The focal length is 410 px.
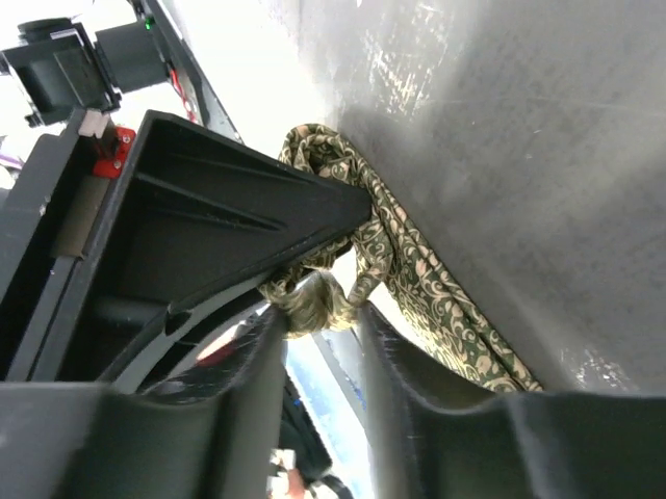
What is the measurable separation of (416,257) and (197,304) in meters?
0.069

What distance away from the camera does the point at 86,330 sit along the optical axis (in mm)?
102

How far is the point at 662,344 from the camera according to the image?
7.4 cm

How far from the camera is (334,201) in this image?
5.56 inches

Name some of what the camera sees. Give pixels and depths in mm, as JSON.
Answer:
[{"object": "necktie", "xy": [437, 291], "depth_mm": 128}]

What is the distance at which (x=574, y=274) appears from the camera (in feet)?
0.280

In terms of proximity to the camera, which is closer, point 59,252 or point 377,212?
point 59,252

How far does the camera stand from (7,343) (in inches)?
3.75

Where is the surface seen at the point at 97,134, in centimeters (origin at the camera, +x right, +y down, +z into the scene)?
(-7.0, -3.5, 11.9)

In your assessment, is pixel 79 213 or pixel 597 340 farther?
pixel 79 213

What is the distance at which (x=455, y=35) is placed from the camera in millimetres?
87

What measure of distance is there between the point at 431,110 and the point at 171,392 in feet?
0.291

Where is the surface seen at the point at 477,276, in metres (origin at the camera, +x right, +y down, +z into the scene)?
(0.041, 0.007, 0.117)

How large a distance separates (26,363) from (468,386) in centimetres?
9.5

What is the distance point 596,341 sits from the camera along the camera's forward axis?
0.287ft

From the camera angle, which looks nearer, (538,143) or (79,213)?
(538,143)

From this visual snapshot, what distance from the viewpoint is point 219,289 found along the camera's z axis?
0.116 metres

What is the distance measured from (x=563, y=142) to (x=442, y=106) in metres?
0.034
